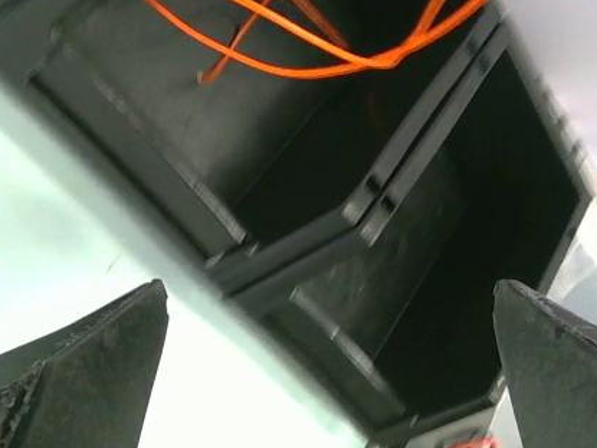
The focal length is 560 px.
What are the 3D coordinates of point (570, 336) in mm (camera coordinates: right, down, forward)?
(49, 20, 99)

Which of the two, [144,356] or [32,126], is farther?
[32,126]

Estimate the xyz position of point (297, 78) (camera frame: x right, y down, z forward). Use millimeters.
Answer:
(0, -73, 281)

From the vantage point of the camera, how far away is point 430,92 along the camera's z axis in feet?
0.756

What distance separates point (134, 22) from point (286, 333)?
0.144 meters

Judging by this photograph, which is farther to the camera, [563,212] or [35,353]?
[563,212]

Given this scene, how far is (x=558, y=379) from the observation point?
0.338ft

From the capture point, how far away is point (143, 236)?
0.778 ft

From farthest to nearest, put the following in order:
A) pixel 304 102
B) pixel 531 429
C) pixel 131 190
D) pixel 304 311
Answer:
pixel 304 102, pixel 304 311, pixel 131 190, pixel 531 429

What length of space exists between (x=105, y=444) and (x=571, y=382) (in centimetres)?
8.9

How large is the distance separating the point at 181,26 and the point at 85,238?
98 mm

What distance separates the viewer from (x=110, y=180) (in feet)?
0.678

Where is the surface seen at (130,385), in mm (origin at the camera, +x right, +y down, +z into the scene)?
(-36, 35, 124)

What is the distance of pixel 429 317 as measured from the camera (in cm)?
30.9

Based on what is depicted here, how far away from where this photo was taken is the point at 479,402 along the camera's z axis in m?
0.254

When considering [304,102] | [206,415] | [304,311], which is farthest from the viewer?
[304,102]

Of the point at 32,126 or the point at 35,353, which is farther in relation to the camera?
the point at 32,126

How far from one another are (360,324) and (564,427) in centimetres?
20.7

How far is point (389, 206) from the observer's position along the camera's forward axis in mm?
215

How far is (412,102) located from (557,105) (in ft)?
0.863

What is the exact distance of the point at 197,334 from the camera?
25.1 cm

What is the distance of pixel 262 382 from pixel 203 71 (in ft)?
0.481

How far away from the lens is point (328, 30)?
292 millimetres
